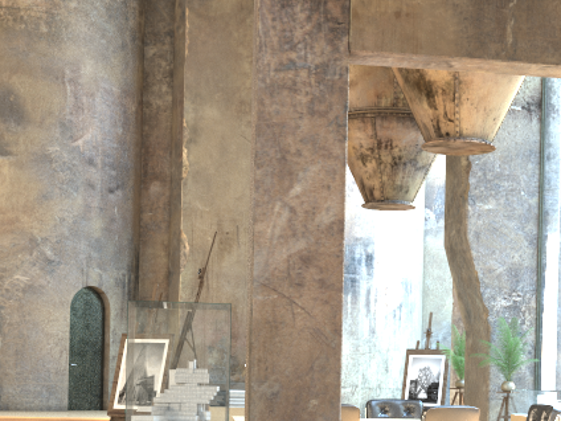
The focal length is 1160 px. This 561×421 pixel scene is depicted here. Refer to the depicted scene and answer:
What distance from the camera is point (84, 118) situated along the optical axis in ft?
72.0

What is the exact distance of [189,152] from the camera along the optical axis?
14.9 metres

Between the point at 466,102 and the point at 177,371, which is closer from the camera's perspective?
the point at 466,102

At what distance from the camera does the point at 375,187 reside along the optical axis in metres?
17.3

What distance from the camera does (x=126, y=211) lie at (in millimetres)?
22612

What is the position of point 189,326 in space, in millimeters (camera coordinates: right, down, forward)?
(-4595, 5892, 59533)

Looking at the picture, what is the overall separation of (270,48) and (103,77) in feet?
48.3

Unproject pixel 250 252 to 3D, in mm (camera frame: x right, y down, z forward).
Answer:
(-202, 291, 8101)

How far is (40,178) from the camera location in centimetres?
2138

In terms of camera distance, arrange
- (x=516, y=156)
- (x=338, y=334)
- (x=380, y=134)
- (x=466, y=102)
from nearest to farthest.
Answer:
(x=338, y=334)
(x=466, y=102)
(x=516, y=156)
(x=380, y=134)

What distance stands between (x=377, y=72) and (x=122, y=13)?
7.69 metres

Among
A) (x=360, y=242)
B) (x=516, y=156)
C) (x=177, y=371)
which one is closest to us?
(x=516, y=156)

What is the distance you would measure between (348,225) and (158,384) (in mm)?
35052

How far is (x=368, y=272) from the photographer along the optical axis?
21690 mm

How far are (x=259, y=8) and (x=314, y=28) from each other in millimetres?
379

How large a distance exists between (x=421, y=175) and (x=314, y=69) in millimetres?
9538

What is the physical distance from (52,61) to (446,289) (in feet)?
28.3

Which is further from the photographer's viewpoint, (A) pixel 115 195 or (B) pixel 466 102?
(A) pixel 115 195

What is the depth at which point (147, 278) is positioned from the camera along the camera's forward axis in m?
23.1

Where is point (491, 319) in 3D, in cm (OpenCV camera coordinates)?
(264, 135, 1440)

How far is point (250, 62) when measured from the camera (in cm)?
1514

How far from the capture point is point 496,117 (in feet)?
41.6

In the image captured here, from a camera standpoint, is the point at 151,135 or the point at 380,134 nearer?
the point at 380,134
